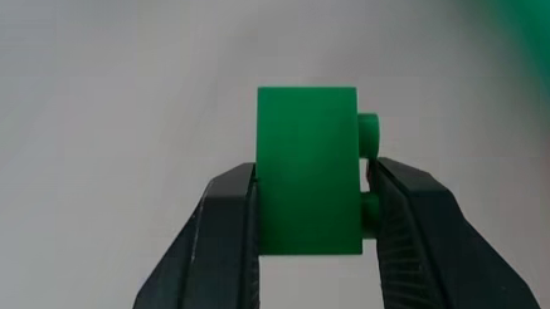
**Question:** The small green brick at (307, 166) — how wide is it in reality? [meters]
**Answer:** The small green brick at (307, 166): about 0.019 m.

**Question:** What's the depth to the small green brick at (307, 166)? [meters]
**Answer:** About 0.092 m.

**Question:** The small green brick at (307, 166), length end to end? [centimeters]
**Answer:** 3.1 cm or so.

